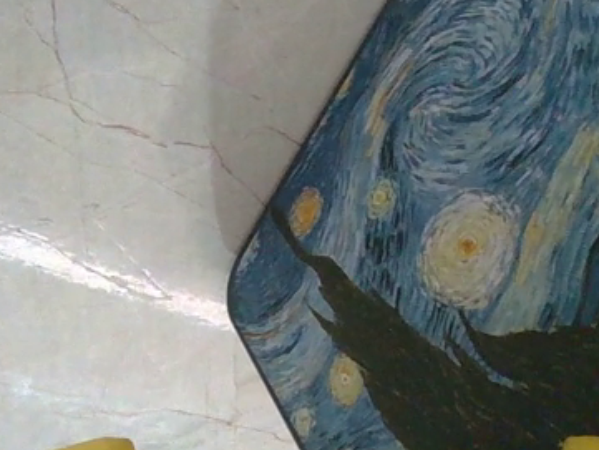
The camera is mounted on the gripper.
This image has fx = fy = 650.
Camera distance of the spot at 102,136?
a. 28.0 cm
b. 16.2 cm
b.
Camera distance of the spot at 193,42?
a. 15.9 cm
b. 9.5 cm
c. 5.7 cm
a.
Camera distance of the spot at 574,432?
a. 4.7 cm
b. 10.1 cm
b.
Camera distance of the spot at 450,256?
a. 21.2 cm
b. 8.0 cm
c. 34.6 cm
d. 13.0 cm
d.
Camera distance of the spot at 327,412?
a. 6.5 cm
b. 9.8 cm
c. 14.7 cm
c.
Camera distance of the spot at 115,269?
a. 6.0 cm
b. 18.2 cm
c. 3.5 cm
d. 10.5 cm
b.
